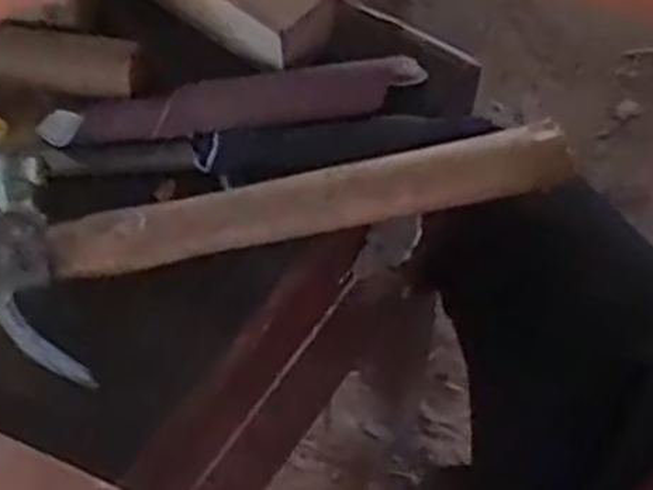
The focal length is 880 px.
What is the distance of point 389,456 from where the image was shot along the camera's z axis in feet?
3.550

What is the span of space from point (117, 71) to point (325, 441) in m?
0.722

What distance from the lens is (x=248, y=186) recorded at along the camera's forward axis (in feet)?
1.367

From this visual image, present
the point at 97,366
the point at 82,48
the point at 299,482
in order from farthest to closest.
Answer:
the point at 299,482
the point at 82,48
the point at 97,366

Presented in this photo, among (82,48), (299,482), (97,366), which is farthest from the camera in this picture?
(299,482)

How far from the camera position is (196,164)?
0.438 m

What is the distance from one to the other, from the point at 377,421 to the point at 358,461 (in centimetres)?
5.6

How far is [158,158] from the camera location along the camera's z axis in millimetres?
441

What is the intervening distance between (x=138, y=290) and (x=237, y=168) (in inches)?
3.23

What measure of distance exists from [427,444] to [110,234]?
29.95 inches

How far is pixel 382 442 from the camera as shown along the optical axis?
107.8 centimetres

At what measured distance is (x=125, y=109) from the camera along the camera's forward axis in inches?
17.48

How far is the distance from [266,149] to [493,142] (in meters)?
0.111

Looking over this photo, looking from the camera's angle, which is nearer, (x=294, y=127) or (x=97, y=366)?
(x=97, y=366)

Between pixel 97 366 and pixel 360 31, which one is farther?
pixel 360 31

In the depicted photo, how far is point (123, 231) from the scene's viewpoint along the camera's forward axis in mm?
403

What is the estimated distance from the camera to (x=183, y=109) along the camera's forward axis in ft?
1.441

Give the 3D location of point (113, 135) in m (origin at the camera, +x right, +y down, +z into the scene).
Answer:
(-0.109, -0.056, 0.448)

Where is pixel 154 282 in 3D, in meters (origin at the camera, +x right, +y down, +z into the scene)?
(-0.078, 0.017, 0.399)

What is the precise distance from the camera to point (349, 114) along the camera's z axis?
0.447m

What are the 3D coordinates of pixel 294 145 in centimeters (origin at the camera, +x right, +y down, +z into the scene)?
(-1.6, -5.0, 44.0)

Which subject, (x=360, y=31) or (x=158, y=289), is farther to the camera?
(x=360, y=31)
